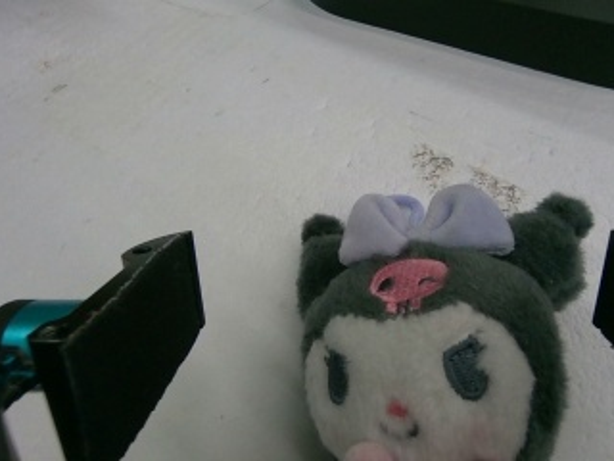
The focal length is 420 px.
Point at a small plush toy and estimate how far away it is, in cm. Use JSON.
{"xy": [434, 325], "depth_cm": 8.5}
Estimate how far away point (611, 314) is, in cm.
8.8
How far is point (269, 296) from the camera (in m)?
0.154
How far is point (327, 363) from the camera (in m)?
0.094
